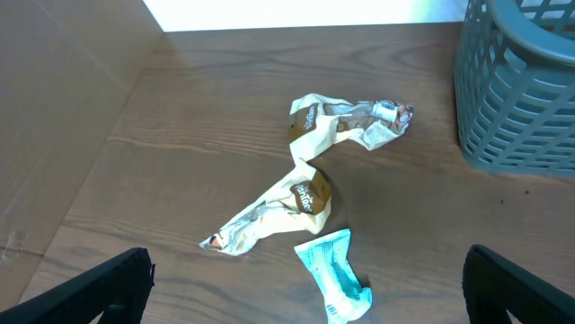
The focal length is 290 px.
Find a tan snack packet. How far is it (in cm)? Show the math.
Pixel: (292, 207)
Opposite edges: (240, 254), (325, 180)
Span in pixels = √((325 - 240)² + (254 - 180)²) = 113 px
Actual span ≈ 17.5 cm
Depth = focal length · actual span / span in pixels = 290 · 17.5 / 113 = 44.9 cm
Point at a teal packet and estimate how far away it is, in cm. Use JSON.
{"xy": [322, 253], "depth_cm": 40.3}
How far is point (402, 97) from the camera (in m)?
0.54
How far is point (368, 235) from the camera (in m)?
0.44
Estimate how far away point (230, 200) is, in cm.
51.9
